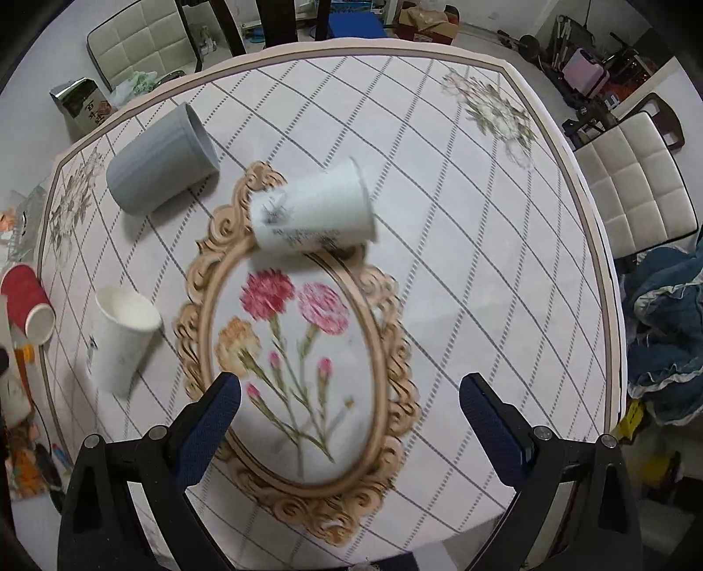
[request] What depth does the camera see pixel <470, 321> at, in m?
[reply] About 0.243 meters.
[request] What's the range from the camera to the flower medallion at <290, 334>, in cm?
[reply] About 23.2 centimeters.
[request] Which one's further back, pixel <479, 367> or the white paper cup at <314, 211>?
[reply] Pixel <479, 367>.
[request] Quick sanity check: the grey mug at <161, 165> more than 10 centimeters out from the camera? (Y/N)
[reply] Y.
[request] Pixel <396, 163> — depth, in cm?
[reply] About 25.6 centimeters.
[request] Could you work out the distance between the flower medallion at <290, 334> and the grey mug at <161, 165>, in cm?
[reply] About 19.7 centimeters.
